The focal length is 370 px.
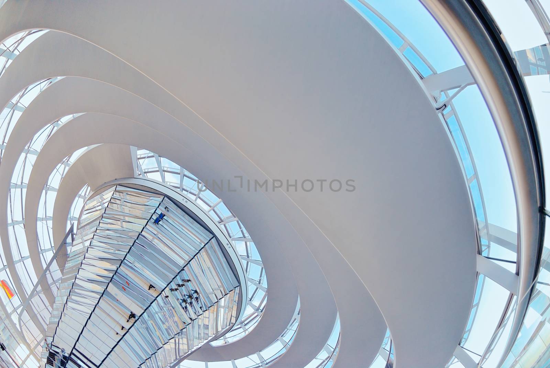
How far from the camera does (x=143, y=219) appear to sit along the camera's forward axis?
18.4 m

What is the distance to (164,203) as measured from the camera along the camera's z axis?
1930 cm

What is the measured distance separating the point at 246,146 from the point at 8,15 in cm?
791

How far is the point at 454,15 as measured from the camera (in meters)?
5.95

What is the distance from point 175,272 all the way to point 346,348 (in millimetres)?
8868

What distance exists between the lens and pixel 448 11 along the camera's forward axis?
5957 millimetres

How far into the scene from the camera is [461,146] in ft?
27.3

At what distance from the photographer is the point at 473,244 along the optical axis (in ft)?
29.7

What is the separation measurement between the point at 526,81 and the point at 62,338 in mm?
17012

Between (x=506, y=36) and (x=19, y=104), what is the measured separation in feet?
67.8

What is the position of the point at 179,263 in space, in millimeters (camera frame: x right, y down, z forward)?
(-4669, 3886, 18188)

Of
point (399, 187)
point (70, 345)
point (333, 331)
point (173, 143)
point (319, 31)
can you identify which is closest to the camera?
point (319, 31)

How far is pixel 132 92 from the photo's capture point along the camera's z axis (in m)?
12.3

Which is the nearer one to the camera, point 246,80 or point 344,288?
point 246,80

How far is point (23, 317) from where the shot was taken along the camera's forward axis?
2261cm

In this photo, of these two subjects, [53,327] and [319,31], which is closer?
[319,31]

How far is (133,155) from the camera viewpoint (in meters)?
19.5

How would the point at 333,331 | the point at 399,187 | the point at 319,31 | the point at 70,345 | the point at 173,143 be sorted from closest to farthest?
the point at 319,31
the point at 399,187
the point at 70,345
the point at 173,143
the point at 333,331

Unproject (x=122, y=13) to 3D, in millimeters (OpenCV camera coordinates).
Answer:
(-3203, -3590, 7824)

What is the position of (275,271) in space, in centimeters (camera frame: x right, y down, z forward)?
(3, 456, 1931)

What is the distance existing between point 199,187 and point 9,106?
10184 mm

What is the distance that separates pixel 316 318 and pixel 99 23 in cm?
1623

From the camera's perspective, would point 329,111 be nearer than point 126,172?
Yes
